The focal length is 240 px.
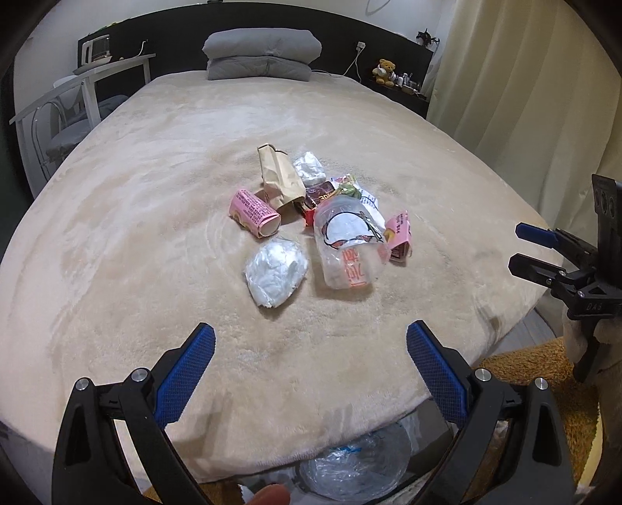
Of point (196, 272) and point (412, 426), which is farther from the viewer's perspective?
point (412, 426)

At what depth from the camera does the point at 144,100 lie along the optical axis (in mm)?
617

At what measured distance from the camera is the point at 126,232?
21.5 centimetres

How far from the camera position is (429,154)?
584 millimetres

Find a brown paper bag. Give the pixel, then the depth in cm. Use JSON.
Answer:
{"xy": [280, 180], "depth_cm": 27.4}

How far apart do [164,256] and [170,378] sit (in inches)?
7.05

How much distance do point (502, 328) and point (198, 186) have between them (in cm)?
49.7

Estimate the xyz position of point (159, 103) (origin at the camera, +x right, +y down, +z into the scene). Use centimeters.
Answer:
(-54.7, -55.7, 58.7)

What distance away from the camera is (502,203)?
501 mm

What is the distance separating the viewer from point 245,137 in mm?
406

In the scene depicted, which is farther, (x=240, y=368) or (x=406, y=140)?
(x=406, y=140)

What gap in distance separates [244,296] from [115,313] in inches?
5.04

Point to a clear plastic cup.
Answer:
[348, 243]

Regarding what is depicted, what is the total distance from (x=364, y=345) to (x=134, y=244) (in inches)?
10.44

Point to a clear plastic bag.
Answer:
(358,466)

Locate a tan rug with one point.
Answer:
(561,371)

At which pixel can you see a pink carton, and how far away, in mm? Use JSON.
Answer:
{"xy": [255, 213], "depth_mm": 249}

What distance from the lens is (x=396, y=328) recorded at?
240 millimetres

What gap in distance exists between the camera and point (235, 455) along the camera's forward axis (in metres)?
0.142

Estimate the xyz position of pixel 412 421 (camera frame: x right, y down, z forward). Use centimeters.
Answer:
(30.2, 49.5, 56.7)

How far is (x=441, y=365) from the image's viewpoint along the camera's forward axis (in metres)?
0.077

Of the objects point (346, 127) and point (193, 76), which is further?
point (193, 76)

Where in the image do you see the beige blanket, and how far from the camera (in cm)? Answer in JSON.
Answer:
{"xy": [156, 194], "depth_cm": 26.7}
